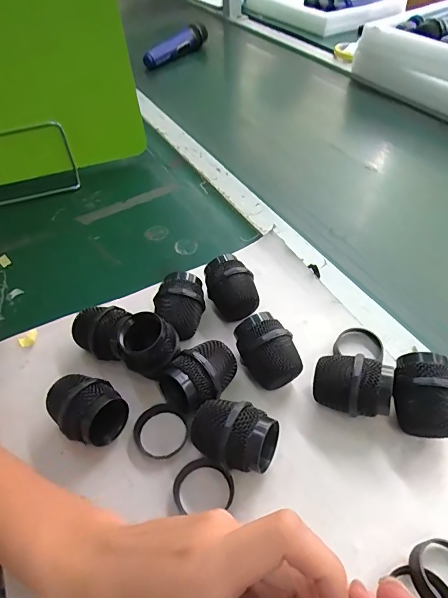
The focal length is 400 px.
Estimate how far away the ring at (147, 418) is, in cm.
32.5
